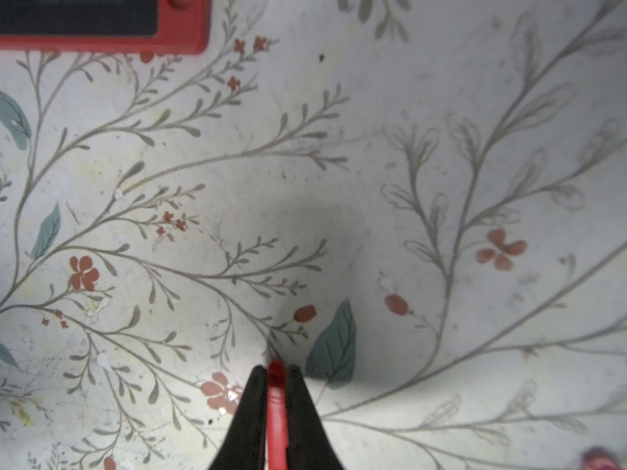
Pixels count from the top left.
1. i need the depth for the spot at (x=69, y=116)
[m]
Estimated at 0.086 metres.
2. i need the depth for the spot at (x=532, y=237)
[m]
Estimated at 0.085 metres.
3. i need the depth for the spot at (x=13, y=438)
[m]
Estimated at 0.122 metres.
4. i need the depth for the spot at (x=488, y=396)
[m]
Estimated at 0.096 metres.
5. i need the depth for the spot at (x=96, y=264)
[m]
Estimated at 0.098 metres.
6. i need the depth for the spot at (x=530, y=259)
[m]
Estimated at 0.086 metres.
